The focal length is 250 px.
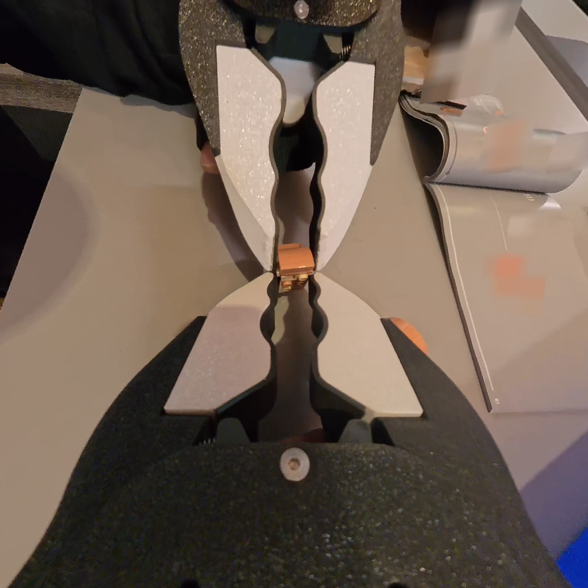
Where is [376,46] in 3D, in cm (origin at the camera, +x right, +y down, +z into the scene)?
(3.6, -10.8, 10.8)

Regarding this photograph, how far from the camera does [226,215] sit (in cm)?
18.7

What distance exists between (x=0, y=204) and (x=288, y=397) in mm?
231

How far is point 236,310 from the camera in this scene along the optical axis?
0.097m

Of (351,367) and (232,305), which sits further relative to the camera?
(232,305)

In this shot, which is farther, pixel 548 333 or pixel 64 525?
pixel 548 333

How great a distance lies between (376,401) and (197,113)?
0.267 m

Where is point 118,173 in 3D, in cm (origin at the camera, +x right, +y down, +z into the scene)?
(-13.4, -9.2, 18.7)

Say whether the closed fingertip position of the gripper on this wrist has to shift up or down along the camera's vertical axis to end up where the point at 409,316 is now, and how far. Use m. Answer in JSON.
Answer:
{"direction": "down", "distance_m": 0.026}

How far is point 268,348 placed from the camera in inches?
3.20

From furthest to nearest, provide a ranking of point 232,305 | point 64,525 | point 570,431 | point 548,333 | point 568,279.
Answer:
point 568,279, point 548,333, point 570,431, point 232,305, point 64,525

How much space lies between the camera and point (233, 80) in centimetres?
10.2

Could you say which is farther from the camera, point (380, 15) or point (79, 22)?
point (79, 22)

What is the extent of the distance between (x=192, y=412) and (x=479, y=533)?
0.202 ft

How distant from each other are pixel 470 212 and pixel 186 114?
0.266m

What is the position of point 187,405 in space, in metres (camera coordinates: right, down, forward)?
(-0.028, 0.029, 0.064)

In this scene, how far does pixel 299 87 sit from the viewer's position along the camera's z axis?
124 mm

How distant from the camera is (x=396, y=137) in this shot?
0.249 m

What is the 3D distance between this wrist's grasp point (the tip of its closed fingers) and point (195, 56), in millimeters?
104

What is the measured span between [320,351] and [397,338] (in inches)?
1.11

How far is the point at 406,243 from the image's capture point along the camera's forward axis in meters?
0.200

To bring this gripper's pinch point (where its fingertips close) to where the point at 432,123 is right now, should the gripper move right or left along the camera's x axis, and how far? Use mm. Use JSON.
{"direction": "right", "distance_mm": 123}

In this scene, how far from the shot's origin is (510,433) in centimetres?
15.4

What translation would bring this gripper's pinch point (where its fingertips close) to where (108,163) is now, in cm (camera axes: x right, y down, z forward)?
(-14.2, -9.1, 4.6)

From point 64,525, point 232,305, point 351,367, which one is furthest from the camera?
point 232,305

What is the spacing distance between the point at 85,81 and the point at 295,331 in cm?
28.6

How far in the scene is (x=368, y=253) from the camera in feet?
0.629
